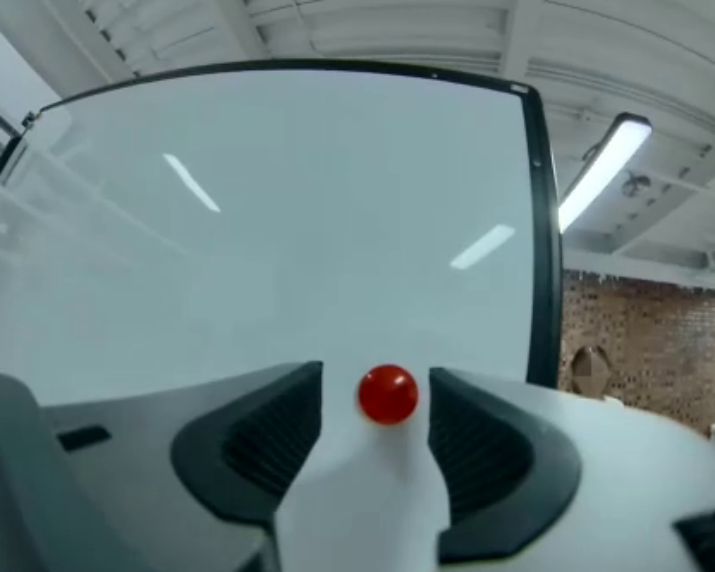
**Between the spot at [389, 392] and the spot at [583, 322], what's the distance? Measure in centimetres.**
283.9

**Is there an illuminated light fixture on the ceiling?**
Yes, an illuminated light fixture is visible on the ceiling.

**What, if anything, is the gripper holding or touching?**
Nothing, as far as is visible

**how far away is the spot at [272, 206] from the camera in this shot
Measure in centimetres.**
17.9

**Identify whichever of the spot at [389, 392] and the spot at [583, 322] lies farther from the camera.**
spot at [583, 322]

**From this vantage point, how far off is the spot at [595, 81]? Measure in centimetres.**
80.0

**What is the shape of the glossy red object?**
The glossy red object is round.

